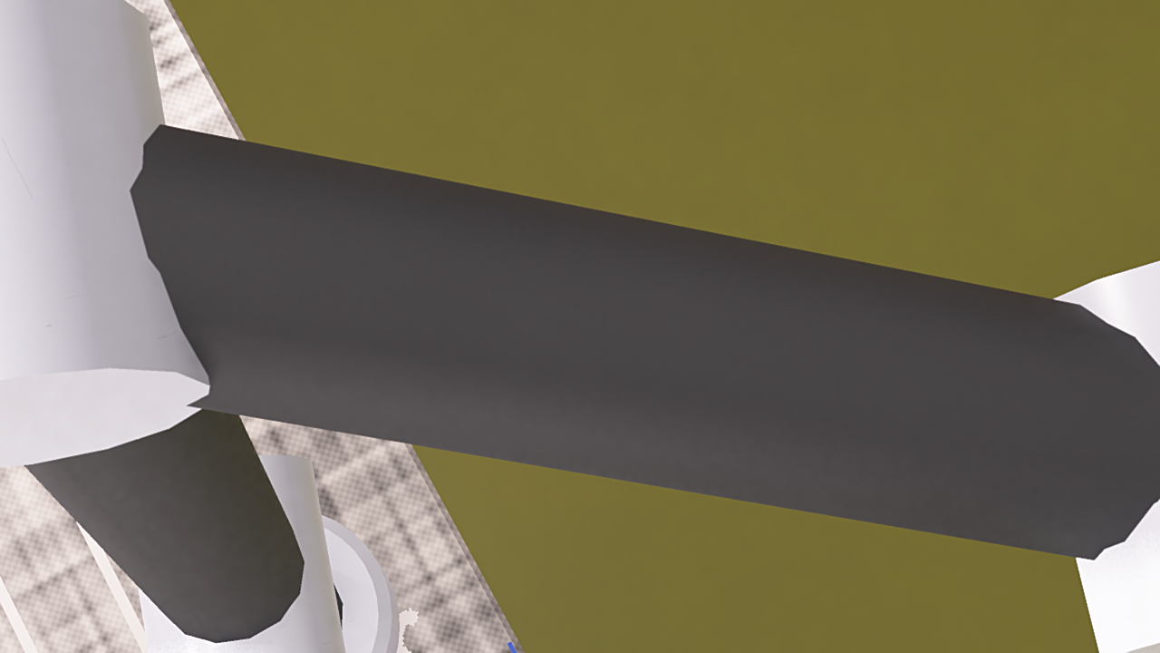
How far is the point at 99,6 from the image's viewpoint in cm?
38.6

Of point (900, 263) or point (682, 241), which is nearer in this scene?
point (682, 241)

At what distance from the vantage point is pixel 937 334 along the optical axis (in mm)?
411

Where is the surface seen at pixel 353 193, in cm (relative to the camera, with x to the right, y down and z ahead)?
(-3.5, -2.1, 39.2)

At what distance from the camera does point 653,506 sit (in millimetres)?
1712

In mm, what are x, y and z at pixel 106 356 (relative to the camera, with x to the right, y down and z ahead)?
(-68, 4, 365)

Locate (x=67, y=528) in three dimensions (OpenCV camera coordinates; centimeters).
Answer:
(-17.7, 7.0, 87.3)

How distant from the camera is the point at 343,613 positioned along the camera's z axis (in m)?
0.828

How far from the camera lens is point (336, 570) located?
0.831 m

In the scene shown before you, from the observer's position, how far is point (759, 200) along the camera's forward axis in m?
1.760

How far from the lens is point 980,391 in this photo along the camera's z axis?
41.0cm

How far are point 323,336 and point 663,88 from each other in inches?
55.51

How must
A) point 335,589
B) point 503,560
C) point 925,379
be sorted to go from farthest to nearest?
1. point 503,560
2. point 335,589
3. point 925,379

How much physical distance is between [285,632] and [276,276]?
1.144 feet

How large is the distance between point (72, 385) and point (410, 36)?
144.2cm

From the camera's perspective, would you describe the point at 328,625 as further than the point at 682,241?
Yes

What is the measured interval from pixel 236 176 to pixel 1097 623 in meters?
0.167

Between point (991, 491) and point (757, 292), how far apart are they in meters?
0.052

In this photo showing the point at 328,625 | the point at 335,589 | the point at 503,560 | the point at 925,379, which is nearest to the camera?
the point at 925,379

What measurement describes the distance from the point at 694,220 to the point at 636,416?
1.364m

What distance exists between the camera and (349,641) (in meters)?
0.826

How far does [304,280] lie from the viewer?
0.383m
